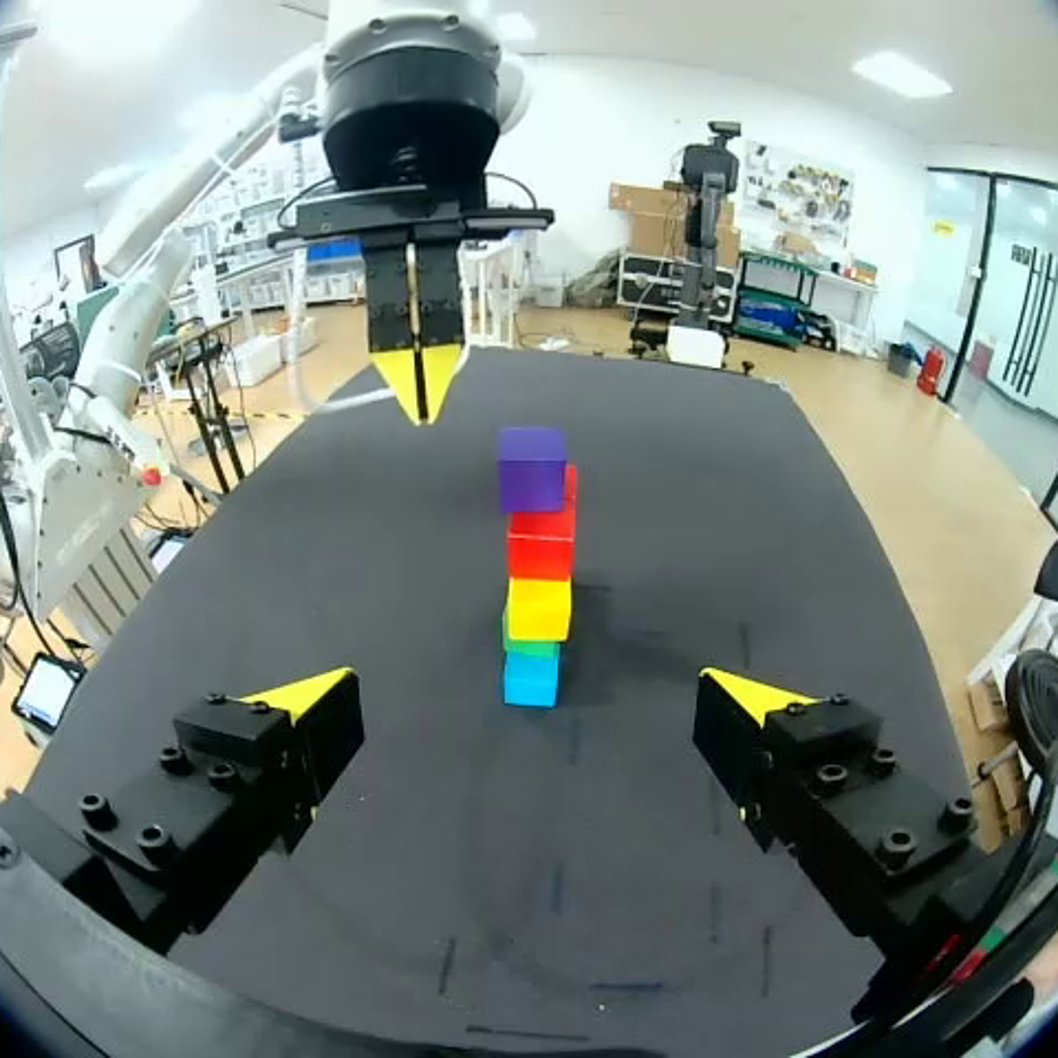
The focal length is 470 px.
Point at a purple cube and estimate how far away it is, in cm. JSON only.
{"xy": [530, 468], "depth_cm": 20.6}
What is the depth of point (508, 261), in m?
2.763
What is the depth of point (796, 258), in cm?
324.6
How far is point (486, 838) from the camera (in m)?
0.199
